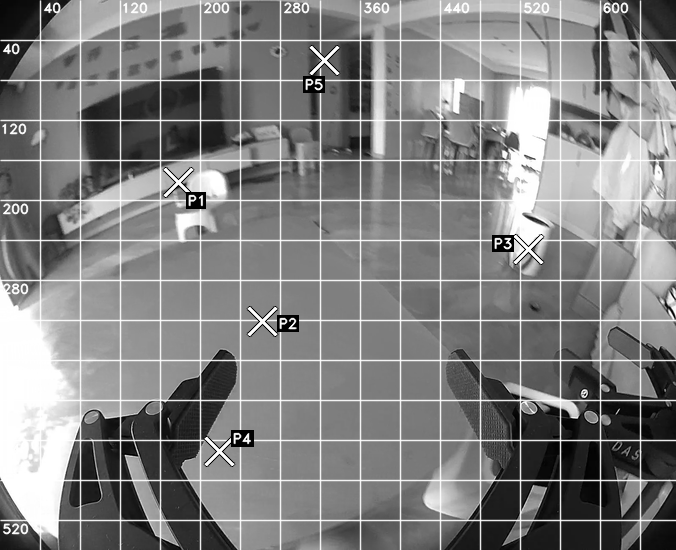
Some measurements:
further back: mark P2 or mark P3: mark P3
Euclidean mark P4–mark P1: 9.0 ft
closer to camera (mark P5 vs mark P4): mark P4
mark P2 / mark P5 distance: 16.4 ft
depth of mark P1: 7.0 ft
